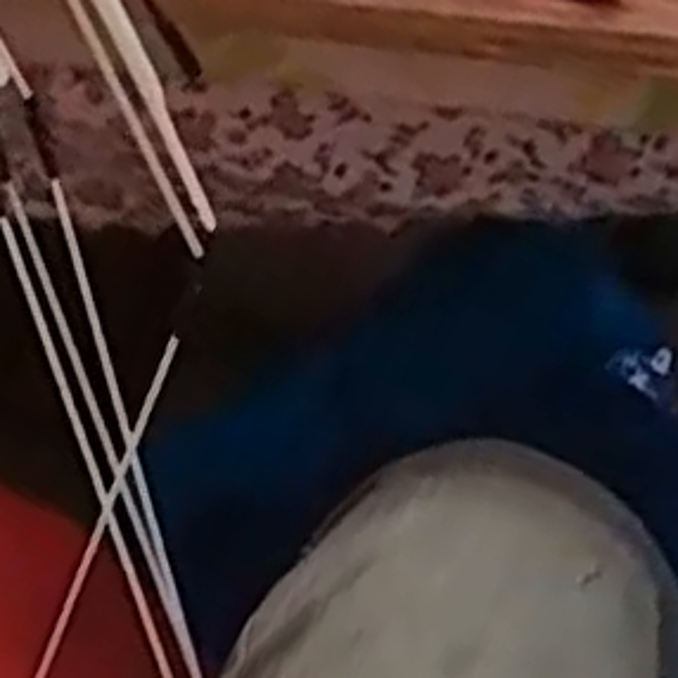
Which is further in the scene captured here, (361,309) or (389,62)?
(361,309)

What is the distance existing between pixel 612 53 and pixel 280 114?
0.224 metres

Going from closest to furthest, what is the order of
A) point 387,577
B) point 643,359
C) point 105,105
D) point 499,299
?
point 387,577 → point 105,105 → point 643,359 → point 499,299

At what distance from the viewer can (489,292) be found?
1.208 metres

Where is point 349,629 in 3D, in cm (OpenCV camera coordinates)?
(0.3, 8.8, 46.1)

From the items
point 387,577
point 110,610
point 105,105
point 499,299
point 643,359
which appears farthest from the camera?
point 499,299

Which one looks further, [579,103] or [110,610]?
[110,610]

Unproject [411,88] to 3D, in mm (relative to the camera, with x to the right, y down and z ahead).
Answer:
(24, -83, 504)

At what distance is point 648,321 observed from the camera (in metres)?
1.116

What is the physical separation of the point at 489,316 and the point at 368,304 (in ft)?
0.375

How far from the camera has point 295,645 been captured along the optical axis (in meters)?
0.471

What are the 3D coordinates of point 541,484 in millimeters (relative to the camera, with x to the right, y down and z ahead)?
(66, 48, 499)

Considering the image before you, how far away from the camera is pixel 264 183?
673 millimetres

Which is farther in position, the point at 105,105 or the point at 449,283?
the point at 449,283

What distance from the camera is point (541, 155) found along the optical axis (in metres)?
0.645

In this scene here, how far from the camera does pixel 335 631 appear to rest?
464mm

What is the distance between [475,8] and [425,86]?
49 millimetres

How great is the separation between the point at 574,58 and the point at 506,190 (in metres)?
0.211

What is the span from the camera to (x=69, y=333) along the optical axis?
511mm

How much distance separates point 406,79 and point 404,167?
6.12 inches

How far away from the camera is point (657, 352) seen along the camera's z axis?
1049 mm

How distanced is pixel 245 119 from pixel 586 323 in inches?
22.44

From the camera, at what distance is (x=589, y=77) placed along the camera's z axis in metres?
0.463
